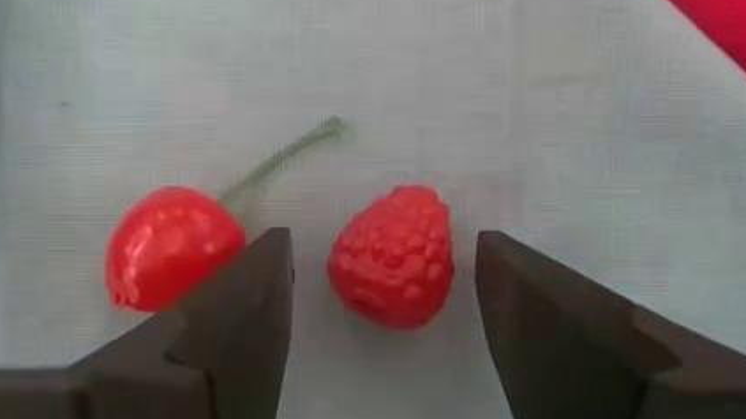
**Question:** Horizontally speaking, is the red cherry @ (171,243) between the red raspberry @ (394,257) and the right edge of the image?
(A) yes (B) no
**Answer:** (B)

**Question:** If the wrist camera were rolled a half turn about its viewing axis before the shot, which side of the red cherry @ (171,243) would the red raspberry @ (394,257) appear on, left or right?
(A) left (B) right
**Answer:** (A)

